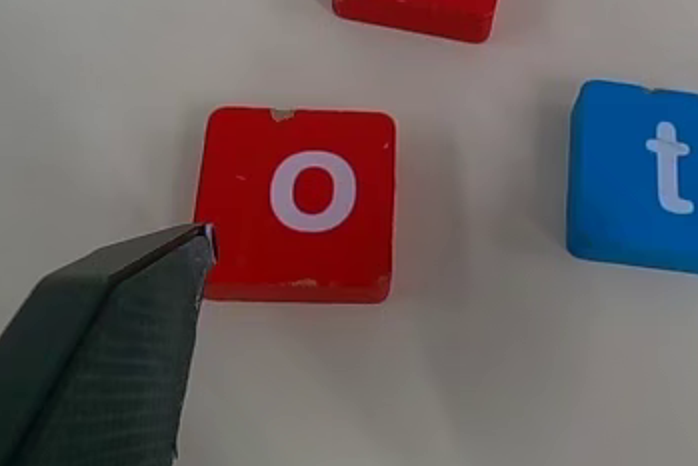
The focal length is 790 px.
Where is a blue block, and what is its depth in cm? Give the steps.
Pixel: (663, 187)
Edges: (653, 267), (674, 92)
Size in pixels = sqrt((674 - 653)^2 + (267 - 92)^2) = 176 px
Physical size ≈ 3.3 cm
Distance from the camera = focal length * physical size / size in pixels = 790 * 3.3 / 176 = 14.8 cm
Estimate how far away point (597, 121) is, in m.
0.145
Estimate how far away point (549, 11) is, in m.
0.166
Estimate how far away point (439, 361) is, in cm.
13.5
